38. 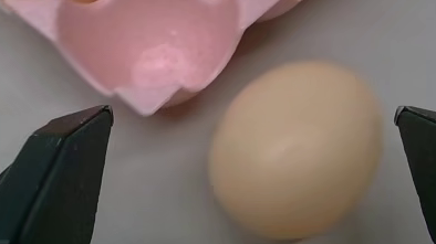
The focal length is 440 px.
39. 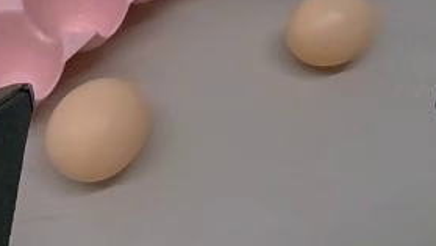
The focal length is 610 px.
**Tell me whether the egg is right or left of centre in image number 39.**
left

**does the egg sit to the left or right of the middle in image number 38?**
right

